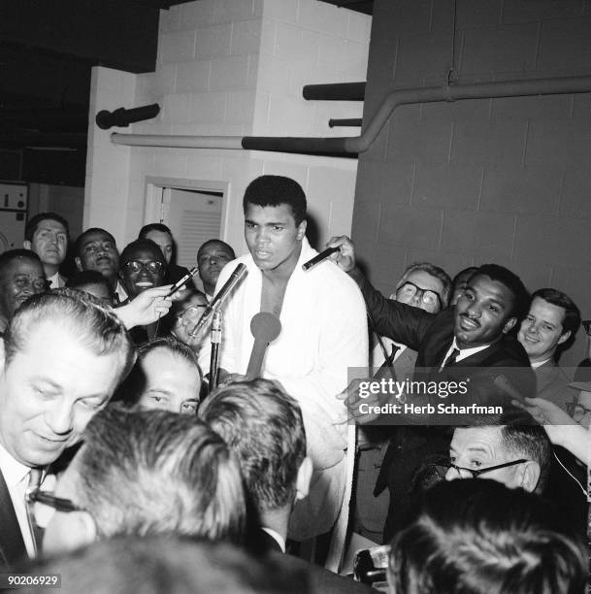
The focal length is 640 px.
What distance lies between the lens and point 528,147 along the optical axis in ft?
11.6

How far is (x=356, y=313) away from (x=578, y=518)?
3.54 feet

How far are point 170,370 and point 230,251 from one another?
8.21 feet

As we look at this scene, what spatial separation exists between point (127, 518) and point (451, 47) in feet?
12.4

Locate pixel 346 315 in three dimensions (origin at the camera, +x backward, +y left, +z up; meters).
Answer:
(-2.48, -0.20, -0.07)

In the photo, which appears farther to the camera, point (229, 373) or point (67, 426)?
point (229, 373)

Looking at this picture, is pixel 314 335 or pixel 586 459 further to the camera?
pixel 314 335

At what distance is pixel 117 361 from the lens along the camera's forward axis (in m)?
1.43

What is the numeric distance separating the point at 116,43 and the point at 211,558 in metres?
5.94

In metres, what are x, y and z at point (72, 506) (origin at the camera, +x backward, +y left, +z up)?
(-0.83, 0.29, -0.27)

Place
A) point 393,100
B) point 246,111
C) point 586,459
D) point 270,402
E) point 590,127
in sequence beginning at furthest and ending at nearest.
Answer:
point 246,111 > point 393,100 > point 590,127 > point 586,459 > point 270,402

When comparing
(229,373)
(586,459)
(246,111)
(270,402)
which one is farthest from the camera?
(246,111)

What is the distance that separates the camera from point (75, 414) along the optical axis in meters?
1.38

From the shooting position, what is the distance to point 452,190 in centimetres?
389

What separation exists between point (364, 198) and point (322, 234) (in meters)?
1.12

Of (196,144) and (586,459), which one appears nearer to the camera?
(586,459)

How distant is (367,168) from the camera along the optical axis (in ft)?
14.3

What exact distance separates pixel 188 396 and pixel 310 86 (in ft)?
12.4

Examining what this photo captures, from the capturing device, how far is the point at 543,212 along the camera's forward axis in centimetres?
346

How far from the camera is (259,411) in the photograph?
1.30m

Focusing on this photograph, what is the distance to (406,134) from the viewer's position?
4.12m

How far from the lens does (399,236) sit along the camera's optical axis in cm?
419

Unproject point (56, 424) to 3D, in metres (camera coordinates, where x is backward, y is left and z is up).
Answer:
(-1.34, 0.50, -0.27)
